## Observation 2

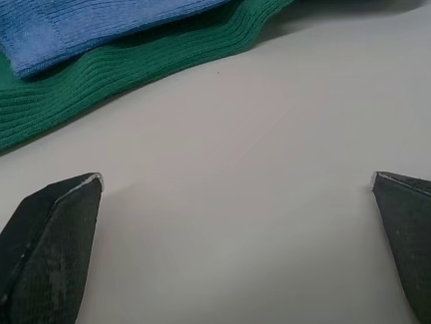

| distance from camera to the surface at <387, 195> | 94 millimetres. |
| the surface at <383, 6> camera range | 181 millimetres. |
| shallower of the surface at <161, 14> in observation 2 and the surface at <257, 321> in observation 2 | The surface at <257, 321> in observation 2. |
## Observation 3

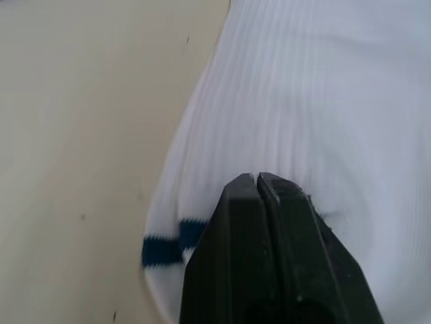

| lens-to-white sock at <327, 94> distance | 120 millimetres. |
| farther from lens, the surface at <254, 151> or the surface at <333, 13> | The surface at <333, 13>. |
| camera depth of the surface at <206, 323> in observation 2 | 90 millimetres. |
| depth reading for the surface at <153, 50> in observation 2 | 155 millimetres. |
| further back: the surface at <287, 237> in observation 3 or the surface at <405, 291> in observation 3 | The surface at <405, 291> in observation 3. |
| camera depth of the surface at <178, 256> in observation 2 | 101 millimetres. |
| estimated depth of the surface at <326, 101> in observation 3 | 118 millimetres. |
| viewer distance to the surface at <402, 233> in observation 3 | 103 millimetres. |
